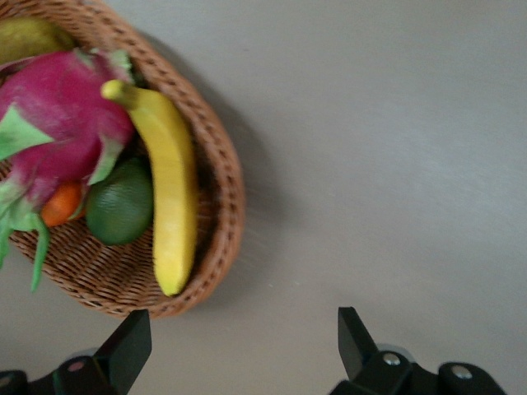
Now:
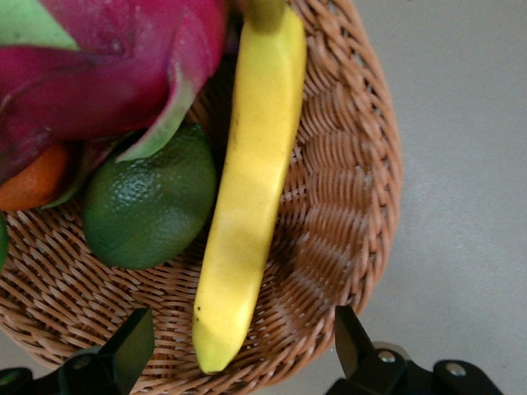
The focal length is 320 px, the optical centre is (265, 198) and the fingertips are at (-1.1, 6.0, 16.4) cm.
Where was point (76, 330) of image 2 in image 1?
[101, 288]
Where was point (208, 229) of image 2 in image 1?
[153, 213]
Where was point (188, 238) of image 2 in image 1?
[142, 220]
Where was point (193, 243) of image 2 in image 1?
[149, 224]
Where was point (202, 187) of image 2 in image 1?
[139, 189]
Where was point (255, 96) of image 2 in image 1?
[149, 136]
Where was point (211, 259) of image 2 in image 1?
[156, 230]
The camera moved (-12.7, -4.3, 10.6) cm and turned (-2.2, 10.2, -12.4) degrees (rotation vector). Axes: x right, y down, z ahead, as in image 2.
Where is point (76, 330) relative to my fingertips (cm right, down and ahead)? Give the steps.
Match in image 1: (101, 288)
Lens distortion: small
With the camera's turn undone = (101, 288) rotated by (2.2, -10.2, 12.4) degrees = (6, 237)
Parallax in y = 237 - 330 = -93 px
Pixels from centre = 237 - 198 = 39 px
Depth = (focal length * move down - pixels from centre * move ahead) / parallax = (320 * (-4.3) - 39 * 10.6) / (-93) = (-1376 - 413.4) / (-93) = -1789.4 / (-93) = 19.2 cm
Right of the camera: about -11.5 cm
Down from the camera: about 8.0 cm
Offset = (right, down, depth) - fingertips = (-11.5, 8.0, 19.2) - (-1.1, 6.0, 16.4) = (-10.4, 2.0, 2.8) cm
Between the fingers? no
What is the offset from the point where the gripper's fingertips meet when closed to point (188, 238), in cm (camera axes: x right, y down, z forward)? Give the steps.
Match in image 1: (142, 220)
Lens distortion: small
With the camera's turn undone = (142, 220) rotated by (2.2, -10.2, 12.4) degrees = (71, 173)
Parallax in x = 71 - 188 = -117 px
Pixels from centre = 71 - 265 = -194 px
Depth = (focal length * move right - pixels from centre * move ahead) / parallax = (320 * (-12.7) - (-194) * 10.6) / (-117) = (-4064 - (-2056.4)) / (-117) = -2007.6 / (-117) = 17.2 cm
Right of the camera = (x - centre x) * depth / focal length = (188 - 265) * 17.2 / 320 = -4.1 cm
Down from the camera = (y - centre y) * depth / focal length = (238 - 198) * 17.2 / 320 = 2.1 cm
Offset = (right, down, depth) - fingertips = (-4.1, 2.1, 17.2) - (-1.1, 6.0, 16.4) = (-3.0, -3.9, 0.8) cm
Between the fingers? no
